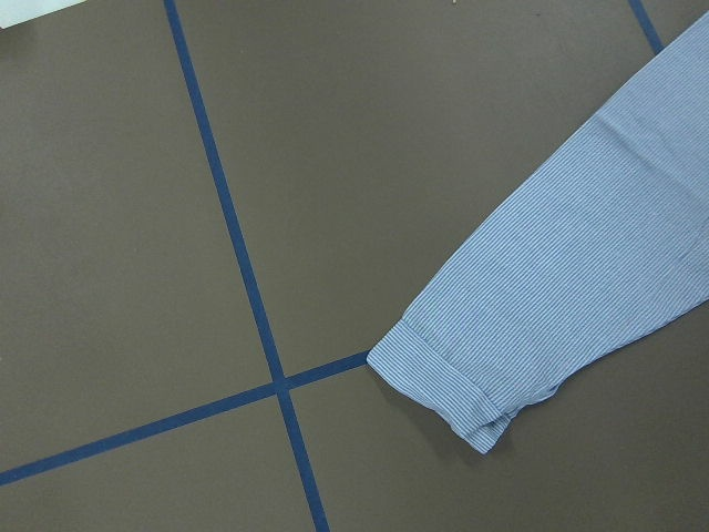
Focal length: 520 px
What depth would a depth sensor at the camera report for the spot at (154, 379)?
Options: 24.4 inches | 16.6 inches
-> 16.6 inches
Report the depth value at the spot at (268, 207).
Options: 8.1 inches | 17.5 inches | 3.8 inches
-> 17.5 inches
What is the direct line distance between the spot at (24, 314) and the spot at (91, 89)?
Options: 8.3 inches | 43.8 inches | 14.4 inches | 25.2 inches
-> 8.3 inches
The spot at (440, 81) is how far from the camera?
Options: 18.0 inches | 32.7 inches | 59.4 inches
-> 18.0 inches
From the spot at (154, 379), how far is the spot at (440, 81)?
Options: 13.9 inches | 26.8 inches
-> 13.9 inches
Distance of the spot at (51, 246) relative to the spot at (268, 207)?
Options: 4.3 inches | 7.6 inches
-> 7.6 inches
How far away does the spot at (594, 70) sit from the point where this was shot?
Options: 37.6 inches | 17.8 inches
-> 17.8 inches
